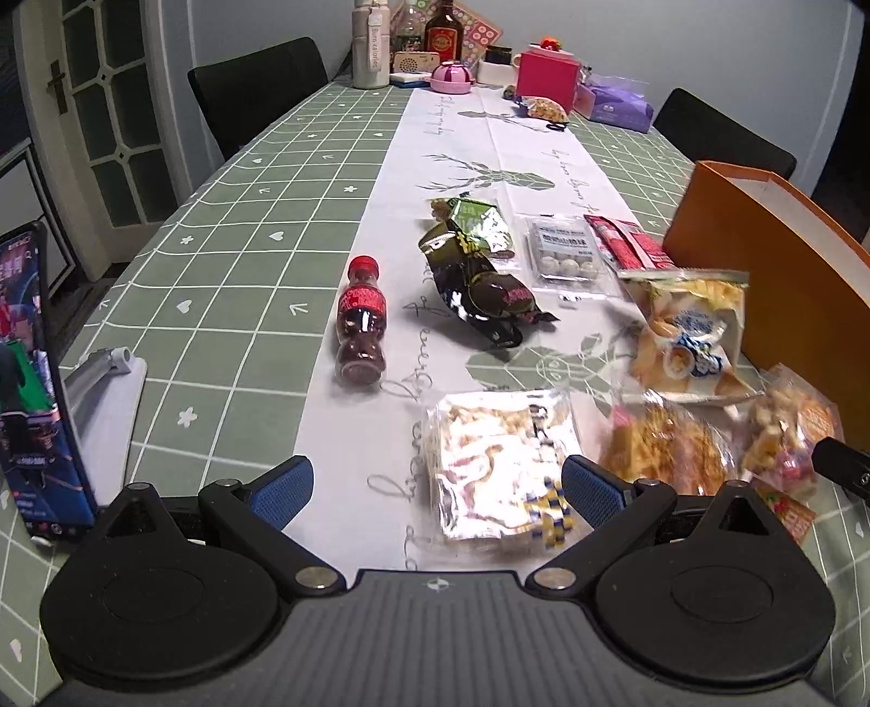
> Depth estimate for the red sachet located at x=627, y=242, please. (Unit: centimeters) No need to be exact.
33 cm
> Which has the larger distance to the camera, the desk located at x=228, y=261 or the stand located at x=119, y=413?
the desk
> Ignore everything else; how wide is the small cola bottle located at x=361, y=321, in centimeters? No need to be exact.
3 cm
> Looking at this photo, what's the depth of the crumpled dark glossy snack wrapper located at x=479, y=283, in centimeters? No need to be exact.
25 cm
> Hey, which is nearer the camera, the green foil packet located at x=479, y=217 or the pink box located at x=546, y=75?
the green foil packet
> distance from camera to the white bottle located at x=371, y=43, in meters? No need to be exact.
0.62 m
